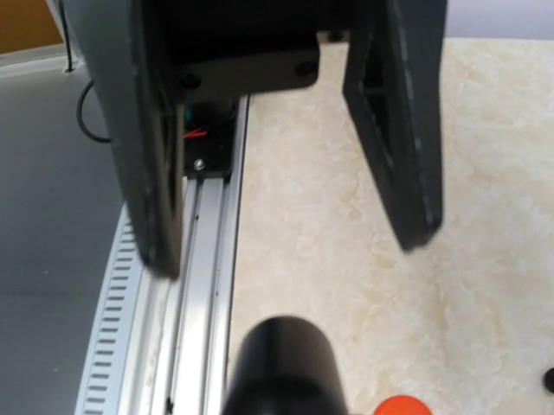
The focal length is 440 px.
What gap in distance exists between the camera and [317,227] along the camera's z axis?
43.6 centimetres

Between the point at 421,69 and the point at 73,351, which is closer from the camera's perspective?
the point at 421,69

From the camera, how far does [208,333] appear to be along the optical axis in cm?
37.8

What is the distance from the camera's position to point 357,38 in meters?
0.127

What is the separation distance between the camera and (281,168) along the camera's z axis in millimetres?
489

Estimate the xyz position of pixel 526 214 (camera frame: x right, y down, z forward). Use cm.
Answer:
(26.4, 0.7, 42.0)

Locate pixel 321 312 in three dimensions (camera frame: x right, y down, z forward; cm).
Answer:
(4.3, 9.2, 38.1)

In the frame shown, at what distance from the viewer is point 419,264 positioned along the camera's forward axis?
1.312ft

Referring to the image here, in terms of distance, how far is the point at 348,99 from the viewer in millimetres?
145

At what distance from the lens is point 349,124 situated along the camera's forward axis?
1.719 ft

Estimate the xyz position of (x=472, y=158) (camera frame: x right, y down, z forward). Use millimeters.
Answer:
(226, -56, 473)

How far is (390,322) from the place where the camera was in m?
0.369

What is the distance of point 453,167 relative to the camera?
468 mm

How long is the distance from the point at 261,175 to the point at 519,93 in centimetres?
36.5

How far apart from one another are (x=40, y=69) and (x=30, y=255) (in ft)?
1.284

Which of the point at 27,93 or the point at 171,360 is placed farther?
the point at 27,93

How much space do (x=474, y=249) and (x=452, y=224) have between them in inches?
1.36

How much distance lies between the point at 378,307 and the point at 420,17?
32.1 cm

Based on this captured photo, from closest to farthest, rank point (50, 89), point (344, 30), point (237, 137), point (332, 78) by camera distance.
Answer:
point (344, 30), point (237, 137), point (332, 78), point (50, 89)

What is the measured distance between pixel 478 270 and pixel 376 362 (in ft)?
0.438

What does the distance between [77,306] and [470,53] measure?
0.610 meters

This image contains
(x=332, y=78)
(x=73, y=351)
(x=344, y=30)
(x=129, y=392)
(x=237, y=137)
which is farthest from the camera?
(x=332, y=78)

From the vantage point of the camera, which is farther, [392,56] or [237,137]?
[237,137]
